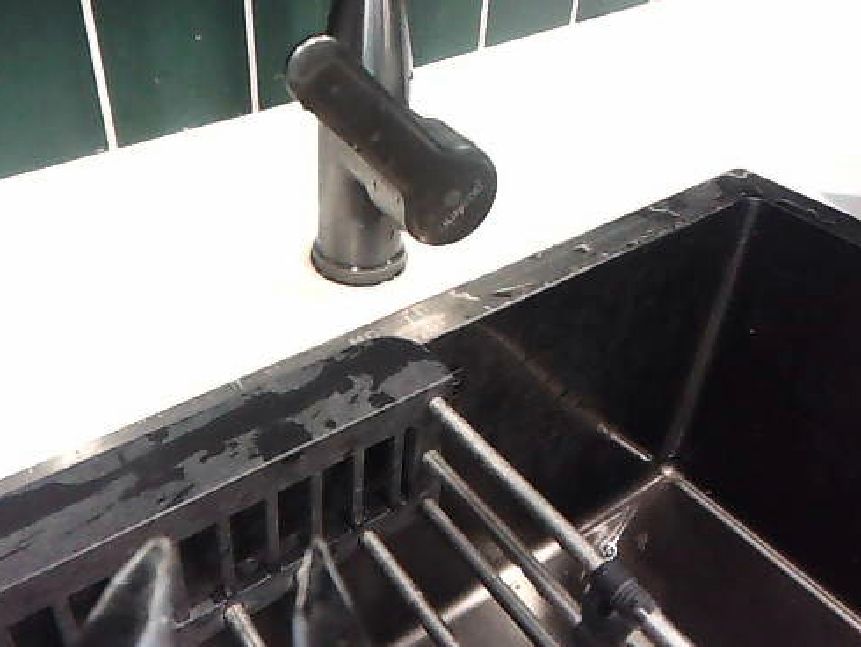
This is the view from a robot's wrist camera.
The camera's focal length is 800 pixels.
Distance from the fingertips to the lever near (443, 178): 21.7 centimeters.
